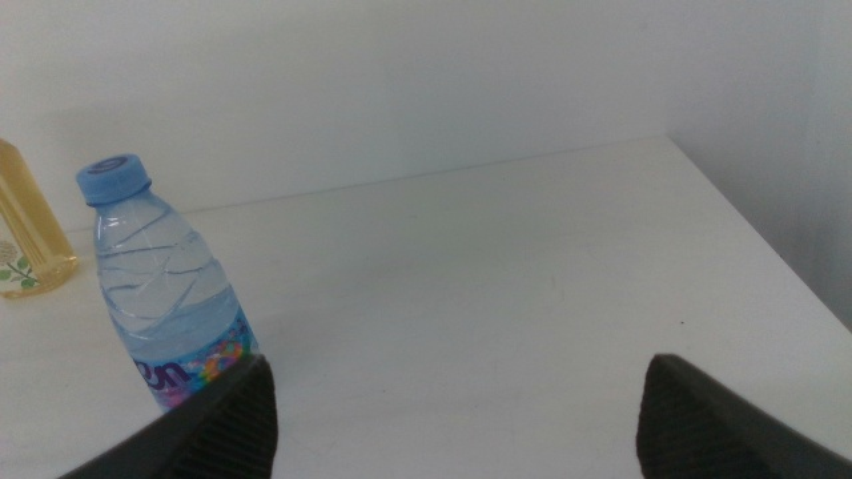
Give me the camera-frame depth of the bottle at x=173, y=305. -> roughly 32.4cm
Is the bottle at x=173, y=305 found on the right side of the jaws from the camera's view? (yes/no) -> no
